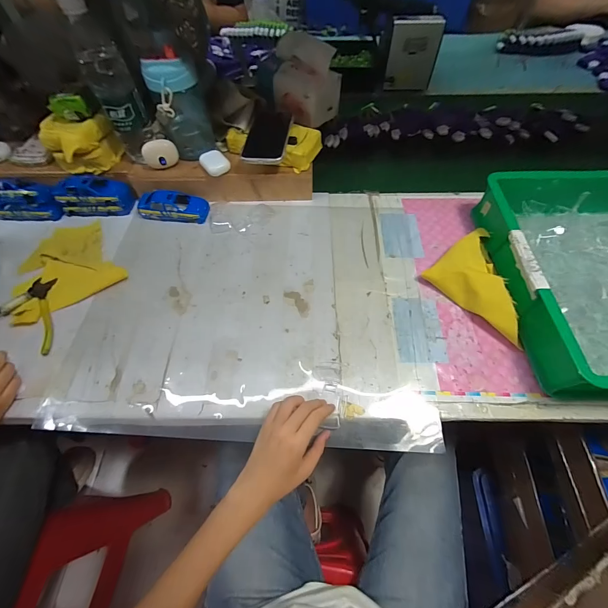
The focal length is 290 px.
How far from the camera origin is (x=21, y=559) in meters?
0.508

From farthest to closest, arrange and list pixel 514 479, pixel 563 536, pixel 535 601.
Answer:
pixel 514 479, pixel 563 536, pixel 535 601

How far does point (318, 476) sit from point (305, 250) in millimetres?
820

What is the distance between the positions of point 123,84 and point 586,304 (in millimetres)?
823

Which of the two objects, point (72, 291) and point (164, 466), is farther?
point (164, 466)

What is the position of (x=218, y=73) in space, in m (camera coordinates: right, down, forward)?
(-0.212, -0.572, 0.727)

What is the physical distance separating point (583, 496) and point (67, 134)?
1.069 metres

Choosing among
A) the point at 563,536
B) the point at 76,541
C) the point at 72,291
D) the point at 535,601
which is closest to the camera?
the point at 535,601

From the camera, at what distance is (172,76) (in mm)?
457

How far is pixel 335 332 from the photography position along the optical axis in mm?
447

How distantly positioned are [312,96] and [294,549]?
2.654 ft

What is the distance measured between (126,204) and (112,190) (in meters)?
0.032

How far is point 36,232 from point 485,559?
4.081 ft

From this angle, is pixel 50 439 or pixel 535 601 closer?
pixel 535 601

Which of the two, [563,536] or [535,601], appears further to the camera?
[563,536]

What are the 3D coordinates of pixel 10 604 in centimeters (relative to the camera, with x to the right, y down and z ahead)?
(-49.3, 50.5, 49.2)

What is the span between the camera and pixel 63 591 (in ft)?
2.801

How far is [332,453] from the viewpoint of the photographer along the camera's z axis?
1020 millimetres

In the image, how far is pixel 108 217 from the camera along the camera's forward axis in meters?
0.576

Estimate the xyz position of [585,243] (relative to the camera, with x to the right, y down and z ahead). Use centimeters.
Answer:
(48.5, -10.4, 50.5)

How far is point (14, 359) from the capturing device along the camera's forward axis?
421 mm

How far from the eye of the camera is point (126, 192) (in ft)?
1.897

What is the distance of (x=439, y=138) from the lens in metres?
0.692
